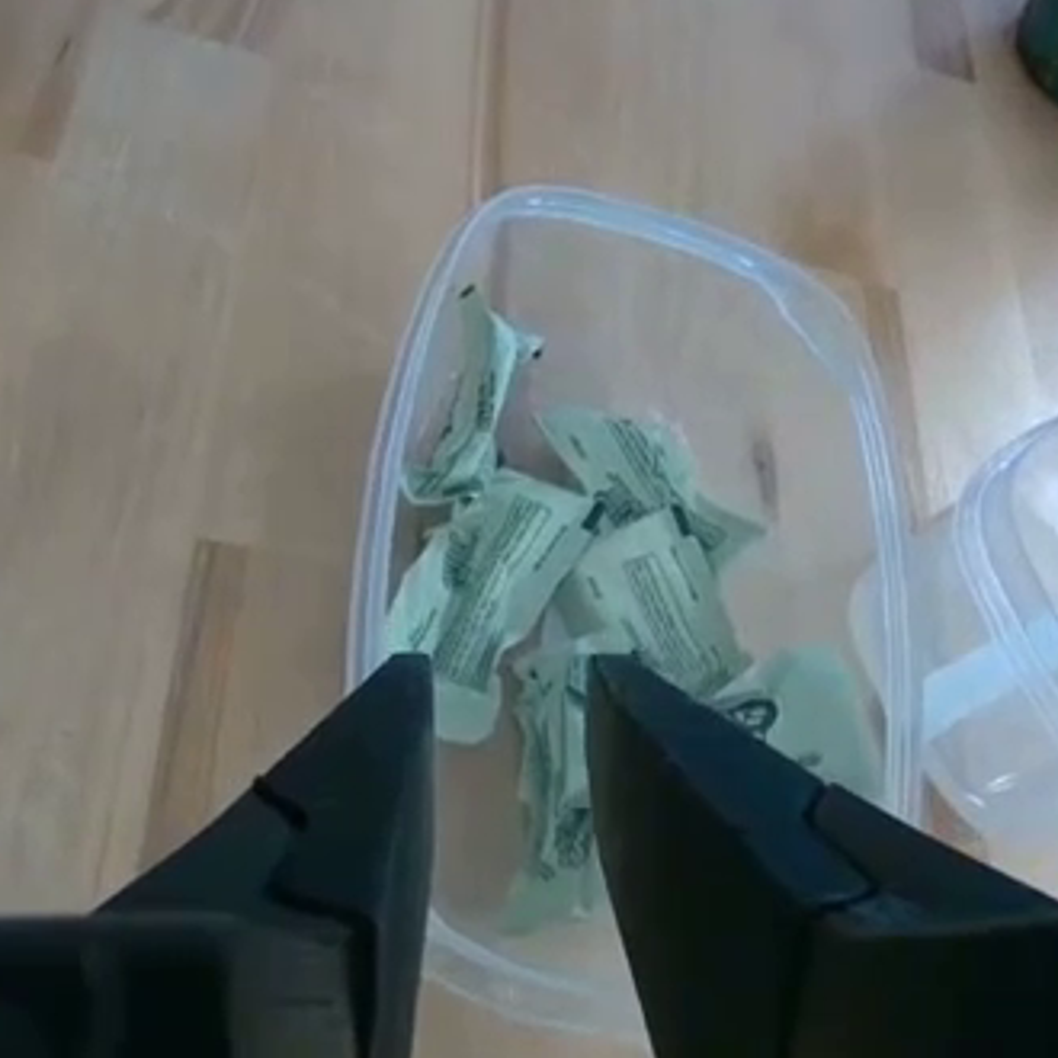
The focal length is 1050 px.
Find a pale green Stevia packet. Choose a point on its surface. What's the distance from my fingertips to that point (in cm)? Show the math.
Where the fingertips would meet: pixel (537, 711), depth: about 10.9 cm
Pale green Stevia packet: pixel (498, 556), depth: about 20.7 cm
Ahead = object depth - fingertip depth = 20.7 - 10.9 = 9.8 cm
Right of the fingertips: about 0.2 cm
Down from the fingertips: about -1.4 cm
Distance = sqrt(ahead^2 + right^2 + down^2) = sqrt(9.8^2 + 0.2^2 + (-1.4)^2) = 9.9 cm
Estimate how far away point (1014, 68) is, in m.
0.350
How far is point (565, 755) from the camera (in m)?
0.188
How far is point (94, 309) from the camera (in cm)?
21.4
